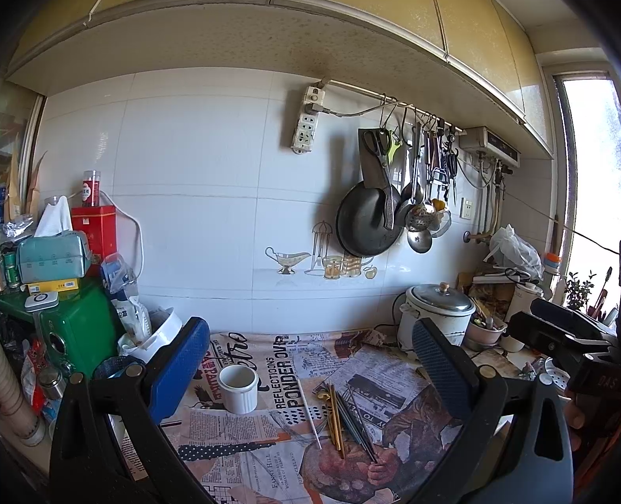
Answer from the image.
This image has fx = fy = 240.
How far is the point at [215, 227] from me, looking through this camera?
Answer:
Approx. 61.5 centimetres
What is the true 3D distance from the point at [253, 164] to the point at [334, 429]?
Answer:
Approx. 67.9 centimetres
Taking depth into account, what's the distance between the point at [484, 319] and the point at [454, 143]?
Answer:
Approx. 68.2 centimetres
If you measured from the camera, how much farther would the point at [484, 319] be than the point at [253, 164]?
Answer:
Approx. 10.8 centimetres
